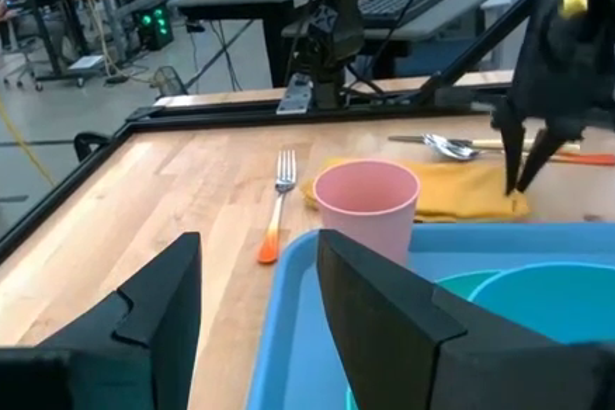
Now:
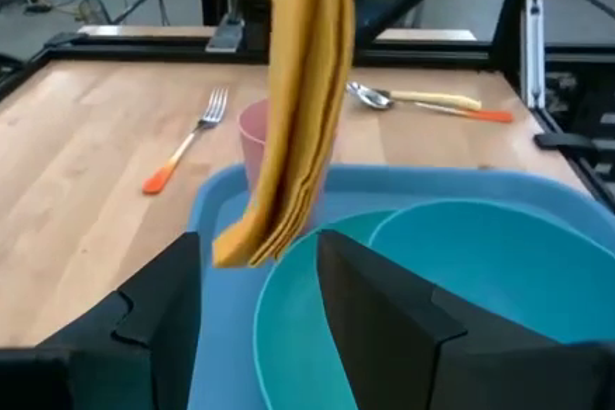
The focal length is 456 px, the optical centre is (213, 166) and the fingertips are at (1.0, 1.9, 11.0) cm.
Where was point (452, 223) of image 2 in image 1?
[560, 289]
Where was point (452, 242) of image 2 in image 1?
[564, 309]
